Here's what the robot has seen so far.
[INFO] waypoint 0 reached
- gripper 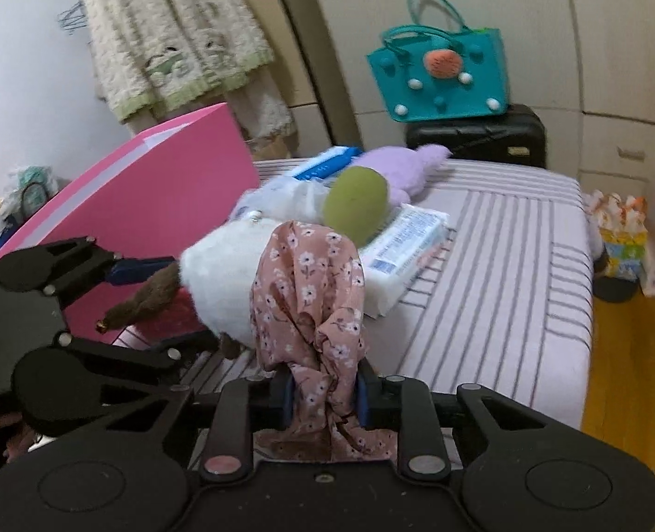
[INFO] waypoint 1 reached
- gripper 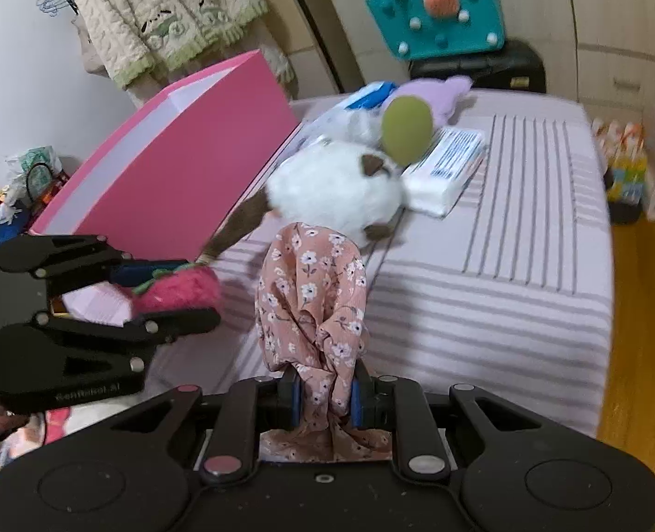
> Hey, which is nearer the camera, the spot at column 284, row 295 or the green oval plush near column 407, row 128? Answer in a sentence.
In this photo, of the spot at column 284, row 295 and the green oval plush near column 407, row 128, the one closer to the camera is the spot at column 284, row 295.
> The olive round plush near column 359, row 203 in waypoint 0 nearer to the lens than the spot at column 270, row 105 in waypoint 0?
yes
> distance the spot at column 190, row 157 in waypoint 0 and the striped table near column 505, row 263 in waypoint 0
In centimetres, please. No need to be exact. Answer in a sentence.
Between the spot at column 190, row 157 in waypoint 0 and the striped table near column 505, row 263 in waypoint 0, the distance is 27 cm.
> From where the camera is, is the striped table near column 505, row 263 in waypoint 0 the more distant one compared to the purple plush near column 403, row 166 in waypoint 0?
no
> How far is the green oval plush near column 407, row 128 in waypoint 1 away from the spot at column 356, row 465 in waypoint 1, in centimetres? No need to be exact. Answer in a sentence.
distance from the green oval plush near column 407, row 128 in waypoint 1 to the spot at column 356, row 465 in waypoint 1 is roughly 22 cm
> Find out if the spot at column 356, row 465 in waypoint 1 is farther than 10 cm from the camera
no
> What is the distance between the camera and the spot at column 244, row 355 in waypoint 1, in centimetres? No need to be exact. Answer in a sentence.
The camera sees the spot at column 244, row 355 in waypoint 1 at a depth of 21 cm.
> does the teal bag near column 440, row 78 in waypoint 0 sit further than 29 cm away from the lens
yes
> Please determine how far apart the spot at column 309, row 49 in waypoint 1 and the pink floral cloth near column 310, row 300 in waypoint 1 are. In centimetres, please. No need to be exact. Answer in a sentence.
The distance separating the spot at column 309, row 49 in waypoint 1 and the pink floral cloth near column 310, row 300 in waypoint 1 is roughly 124 cm.
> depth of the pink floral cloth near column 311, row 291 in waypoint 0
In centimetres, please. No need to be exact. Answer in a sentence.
From where the picture was taken, the pink floral cloth near column 311, row 291 in waypoint 0 is about 13 cm away.
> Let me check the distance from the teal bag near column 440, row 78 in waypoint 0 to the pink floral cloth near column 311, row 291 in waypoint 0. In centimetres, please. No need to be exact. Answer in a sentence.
The distance of the teal bag near column 440, row 78 in waypoint 0 from the pink floral cloth near column 311, row 291 in waypoint 0 is about 70 cm.
